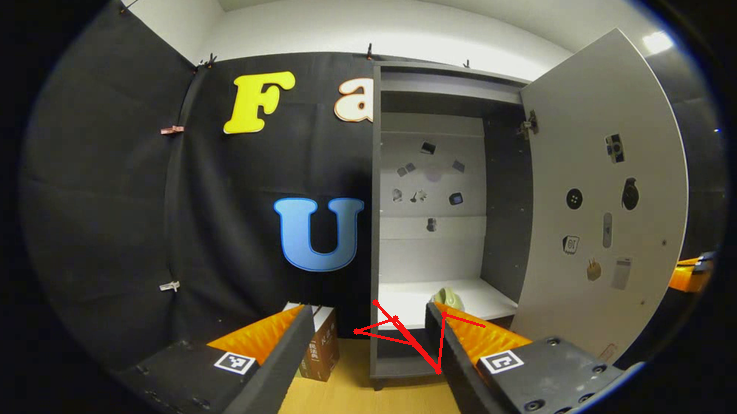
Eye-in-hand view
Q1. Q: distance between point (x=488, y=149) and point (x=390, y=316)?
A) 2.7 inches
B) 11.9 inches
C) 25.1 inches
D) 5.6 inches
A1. C) 25.1 inches

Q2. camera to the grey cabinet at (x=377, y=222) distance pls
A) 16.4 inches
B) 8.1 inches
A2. A) 16.4 inches

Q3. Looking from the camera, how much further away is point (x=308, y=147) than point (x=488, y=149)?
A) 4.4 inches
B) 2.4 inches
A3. A) 4.4 inches

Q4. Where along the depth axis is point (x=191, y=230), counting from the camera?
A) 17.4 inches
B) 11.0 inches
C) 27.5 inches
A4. C) 27.5 inches

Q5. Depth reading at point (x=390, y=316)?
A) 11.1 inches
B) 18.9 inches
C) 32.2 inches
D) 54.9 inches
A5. B) 18.9 inches

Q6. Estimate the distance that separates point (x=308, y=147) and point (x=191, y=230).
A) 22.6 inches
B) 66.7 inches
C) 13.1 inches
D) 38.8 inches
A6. A) 22.6 inches

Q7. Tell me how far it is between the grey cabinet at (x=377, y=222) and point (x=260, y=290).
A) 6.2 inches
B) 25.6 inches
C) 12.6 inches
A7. B) 25.6 inches

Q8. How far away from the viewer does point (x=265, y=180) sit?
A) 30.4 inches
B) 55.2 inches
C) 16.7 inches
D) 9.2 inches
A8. A) 30.4 inches

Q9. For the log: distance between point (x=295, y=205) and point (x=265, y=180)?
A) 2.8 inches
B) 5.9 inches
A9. B) 5.9 inches

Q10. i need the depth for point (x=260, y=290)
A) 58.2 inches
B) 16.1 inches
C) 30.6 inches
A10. C) 30.6 inches

